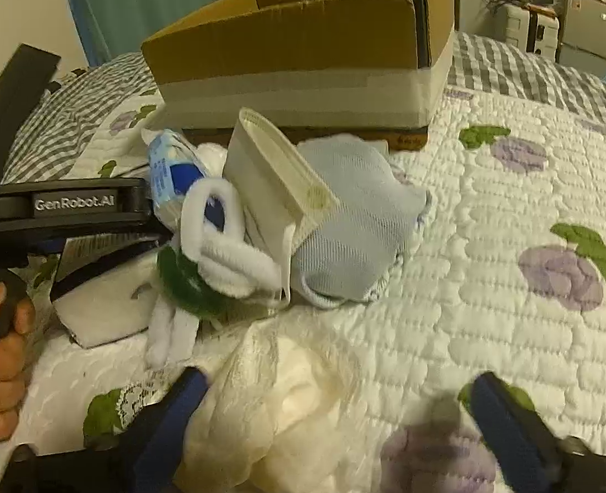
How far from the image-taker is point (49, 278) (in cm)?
24.1

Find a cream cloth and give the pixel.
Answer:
(274, 419)

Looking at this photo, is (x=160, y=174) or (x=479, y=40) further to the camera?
(x=479, y=40)

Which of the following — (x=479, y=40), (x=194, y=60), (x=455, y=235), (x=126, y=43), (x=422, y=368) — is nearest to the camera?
(x=422, y=368)

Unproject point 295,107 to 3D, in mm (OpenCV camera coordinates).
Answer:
(-7, -95, 220)

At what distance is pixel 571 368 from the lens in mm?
107

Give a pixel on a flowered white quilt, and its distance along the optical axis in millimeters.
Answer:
(536, 213), 171 millimeters

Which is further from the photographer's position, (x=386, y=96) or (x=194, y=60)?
(x=194, y=60)

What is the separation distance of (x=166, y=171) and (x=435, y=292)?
14.4 cm

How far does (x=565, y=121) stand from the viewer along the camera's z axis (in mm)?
225

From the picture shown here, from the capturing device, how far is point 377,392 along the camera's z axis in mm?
125

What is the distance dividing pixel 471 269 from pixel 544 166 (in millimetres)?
122

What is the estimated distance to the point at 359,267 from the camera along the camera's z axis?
143 mm

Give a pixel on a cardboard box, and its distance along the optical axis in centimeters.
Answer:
(308, 51), 18.4 centimeters

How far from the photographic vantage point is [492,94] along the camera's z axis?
0.268 m

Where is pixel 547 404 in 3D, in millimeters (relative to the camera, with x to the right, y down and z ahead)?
(98, 63, 102)

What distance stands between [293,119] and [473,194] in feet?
0.432

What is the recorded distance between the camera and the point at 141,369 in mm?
151

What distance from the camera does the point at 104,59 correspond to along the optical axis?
0.812 meters

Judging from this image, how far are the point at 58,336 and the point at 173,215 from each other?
12.6 cm
